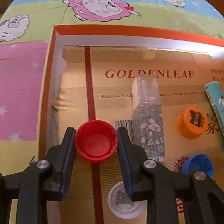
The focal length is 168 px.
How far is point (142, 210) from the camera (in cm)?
9.4
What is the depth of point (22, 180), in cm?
6.5
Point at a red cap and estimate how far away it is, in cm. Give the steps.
Position in the image: (96, 142)
Opposite edges: (92, 119), (100, 163)
Apparent span = sqrt((100 - 92)**2 + (163 - 119)**2) = 45 px
Actual span ~ 3.2 cm
Distance = focal length * actual span / apparent span = 168 * 3.2 / 45 = 11.9 cm
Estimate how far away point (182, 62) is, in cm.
19.5
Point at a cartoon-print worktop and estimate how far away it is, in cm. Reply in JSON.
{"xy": [3, 89], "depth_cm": 15.4}
